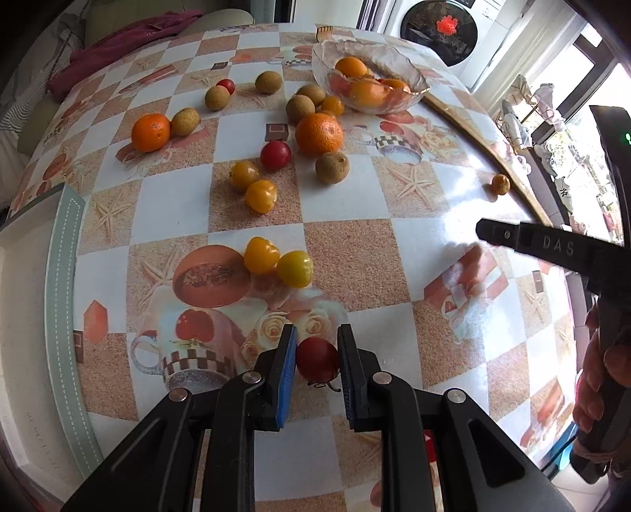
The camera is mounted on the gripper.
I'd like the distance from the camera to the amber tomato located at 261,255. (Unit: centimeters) 13.6 centimeters
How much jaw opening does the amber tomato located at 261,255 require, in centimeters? 2.0 centimeters
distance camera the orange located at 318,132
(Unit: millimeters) 157 millimeters
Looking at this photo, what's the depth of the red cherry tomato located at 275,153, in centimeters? 15.9 centimeters
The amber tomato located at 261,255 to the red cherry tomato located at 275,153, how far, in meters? 0.078 meters
